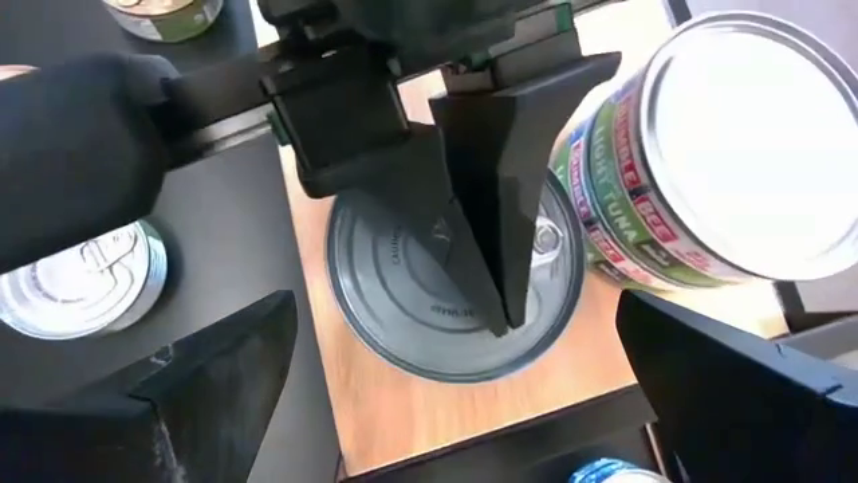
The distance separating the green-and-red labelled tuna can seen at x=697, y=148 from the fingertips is 3.4 inches.
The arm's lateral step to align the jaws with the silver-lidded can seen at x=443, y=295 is 0.2 inches to the left.
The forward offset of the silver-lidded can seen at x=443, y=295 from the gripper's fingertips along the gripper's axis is 1.1 inches.
